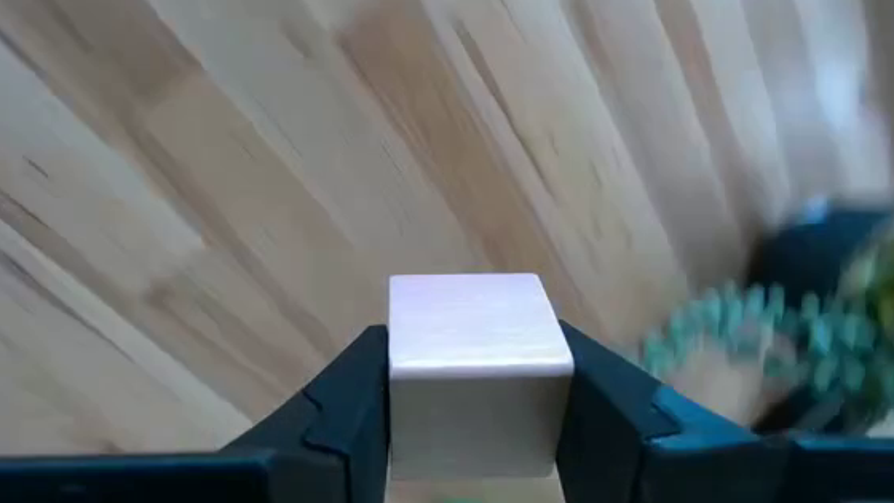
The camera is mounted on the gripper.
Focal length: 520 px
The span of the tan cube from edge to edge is 1.2 inches.
